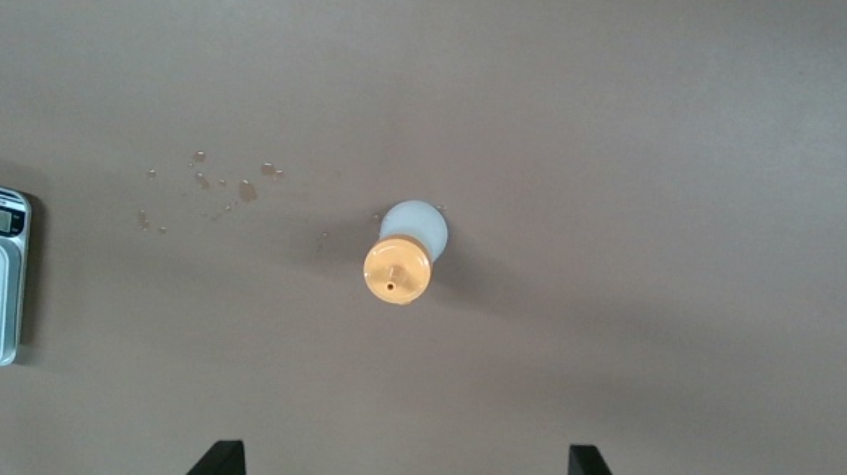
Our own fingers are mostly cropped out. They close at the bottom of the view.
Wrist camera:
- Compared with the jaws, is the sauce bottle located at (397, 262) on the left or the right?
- left
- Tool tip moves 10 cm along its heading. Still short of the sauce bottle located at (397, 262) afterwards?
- yes
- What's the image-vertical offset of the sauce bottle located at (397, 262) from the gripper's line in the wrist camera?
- 2.3 cm up
